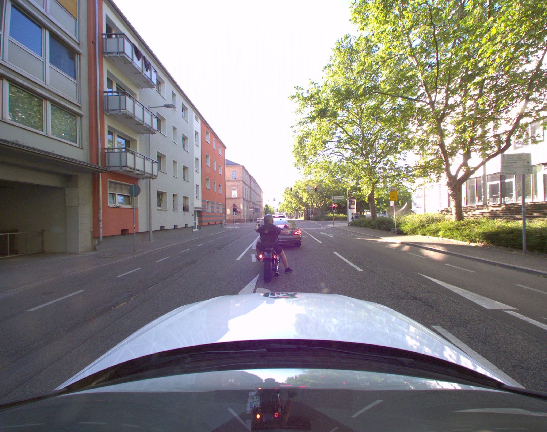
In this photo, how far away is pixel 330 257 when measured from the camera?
24.3ft

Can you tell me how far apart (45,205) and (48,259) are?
2.93 metres

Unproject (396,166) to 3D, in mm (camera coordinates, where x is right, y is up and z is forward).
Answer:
(12005, 4820, 20704)

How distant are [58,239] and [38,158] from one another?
13.4ft

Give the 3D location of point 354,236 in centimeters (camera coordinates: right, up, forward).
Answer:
(569, -157, 1501)

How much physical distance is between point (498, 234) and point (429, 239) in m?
3.06

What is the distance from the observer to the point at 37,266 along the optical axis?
22.3 ft

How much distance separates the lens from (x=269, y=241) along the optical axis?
5.01 meters

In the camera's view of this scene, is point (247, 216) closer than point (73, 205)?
No

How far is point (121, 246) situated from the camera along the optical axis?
1088 cm

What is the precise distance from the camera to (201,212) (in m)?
22.3

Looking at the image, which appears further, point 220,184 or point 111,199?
point 220,184

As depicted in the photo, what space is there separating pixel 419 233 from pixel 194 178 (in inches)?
769

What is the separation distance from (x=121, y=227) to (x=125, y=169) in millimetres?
3155

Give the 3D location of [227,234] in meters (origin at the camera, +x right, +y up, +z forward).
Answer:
(-4.57, -1.78, 18.83)

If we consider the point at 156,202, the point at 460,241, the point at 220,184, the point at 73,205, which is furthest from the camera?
the point at 220,184

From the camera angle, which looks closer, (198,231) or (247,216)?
(198,231)

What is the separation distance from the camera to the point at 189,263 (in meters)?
7.16

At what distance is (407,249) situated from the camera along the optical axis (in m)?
9.09

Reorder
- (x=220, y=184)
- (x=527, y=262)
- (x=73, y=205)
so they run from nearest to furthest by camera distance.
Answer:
(x=527, y=262)
(x=73, y=205)
(x=220, y=184)

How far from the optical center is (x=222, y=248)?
34.6 feet

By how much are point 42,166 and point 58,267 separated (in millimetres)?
3851

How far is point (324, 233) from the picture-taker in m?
17.9
